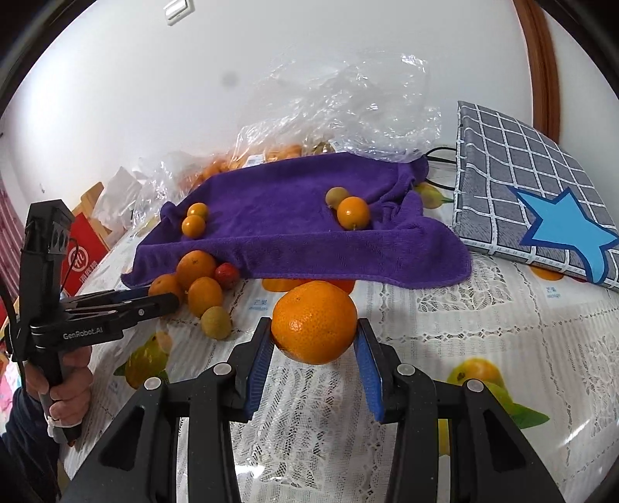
### Any idea how far pixel (279, 186) is from pixel (380, 295)?
(a) 47.0 centimeters
(b) 25.5 centimeters
(b) 25.5 centimeters

### camera distance: pixel (479, 255) less than pixel (218, 123)?
(a) No
(b) Yes
(b) Yes

### Which is closer: pixel (380, 295), pixel (298, 168)?
(a) pixel (298, 168)
(b) pixel (380, 295)
(b) pixel (380, 295)

### What is the distance between the camera and pixel (310, 166)?
(a) 71.2 centimeters
(b) 7.7 centimeters
(c) 34.0 centimeters
(d) 16.2 centimeters
(c) 34.0 centimeters

### Is pixel (153, 201) out past 18 centimeters from the camera?
(a) Yes
(b) No
(a) Yes

### Need depth of pixel (279, 186) from the camera.
(a) 35.4 centimeters
(b) 19.6 centimeters
(a) 35.4 centimeters

